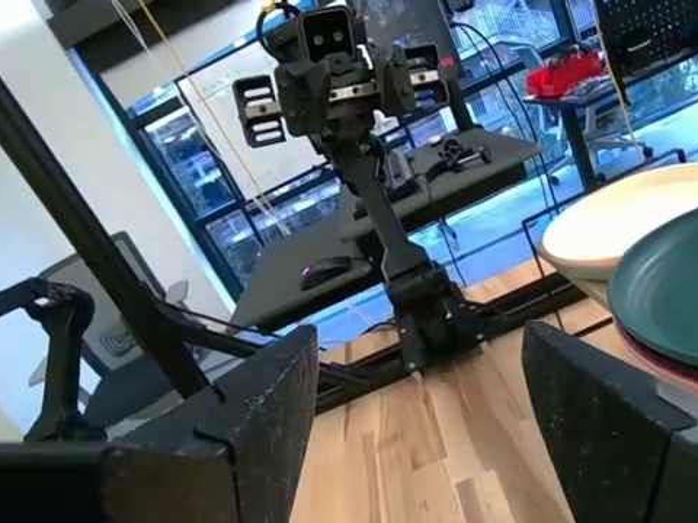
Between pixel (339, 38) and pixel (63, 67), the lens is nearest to pixel (339, 38).
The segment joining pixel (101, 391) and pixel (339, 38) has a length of 7.9 feet.
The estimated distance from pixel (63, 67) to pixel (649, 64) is 11.0 feet.
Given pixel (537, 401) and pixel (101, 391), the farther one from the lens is pixel (101, 391).
